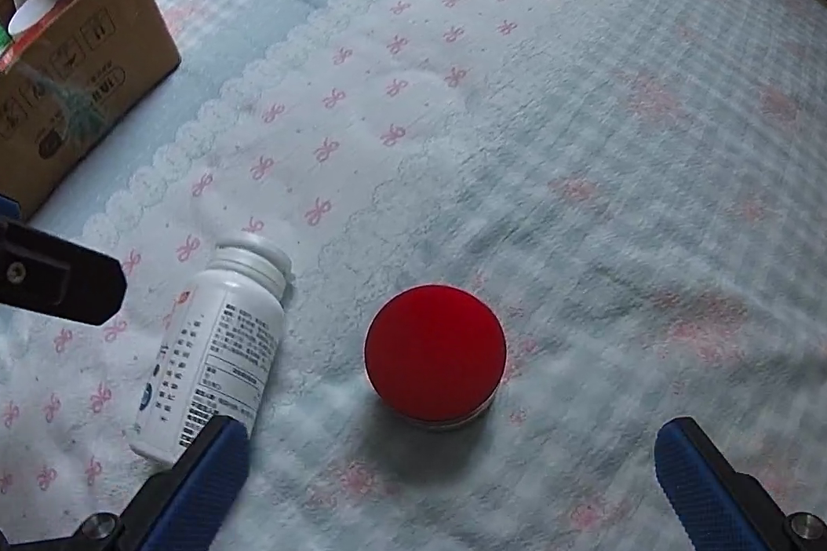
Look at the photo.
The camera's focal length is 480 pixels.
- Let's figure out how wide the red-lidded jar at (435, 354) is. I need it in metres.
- 0.052 metres
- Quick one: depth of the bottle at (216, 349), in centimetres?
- 16.9 centimetres
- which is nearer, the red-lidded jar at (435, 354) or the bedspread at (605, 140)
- the red-lidded jar
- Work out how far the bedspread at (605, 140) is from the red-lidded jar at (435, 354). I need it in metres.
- 0.166 metres
